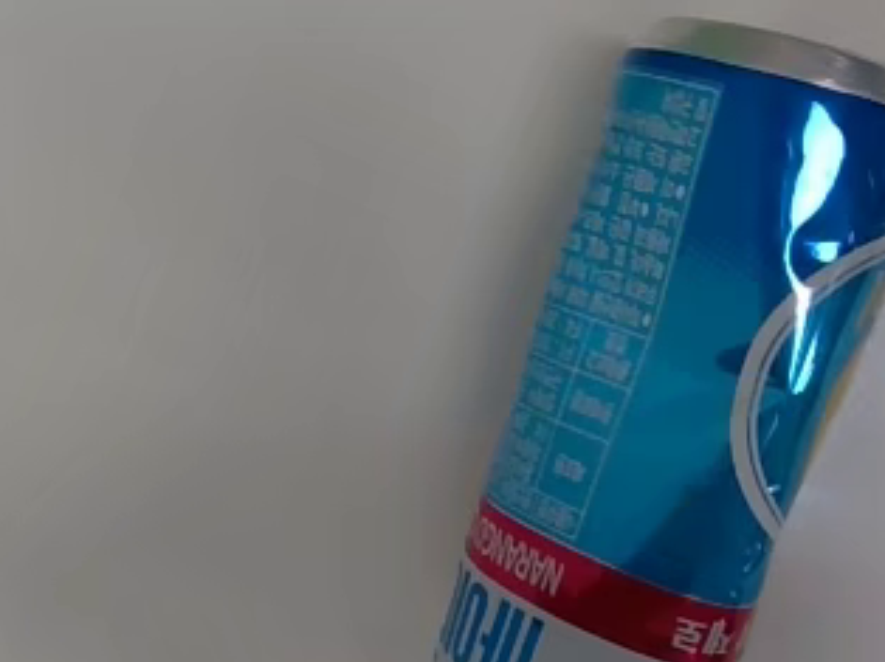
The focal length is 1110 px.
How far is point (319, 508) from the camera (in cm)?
23.4
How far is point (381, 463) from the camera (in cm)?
22.7
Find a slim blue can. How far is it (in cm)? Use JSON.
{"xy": [686, 488], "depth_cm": 16.3}
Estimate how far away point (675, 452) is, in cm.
16.3
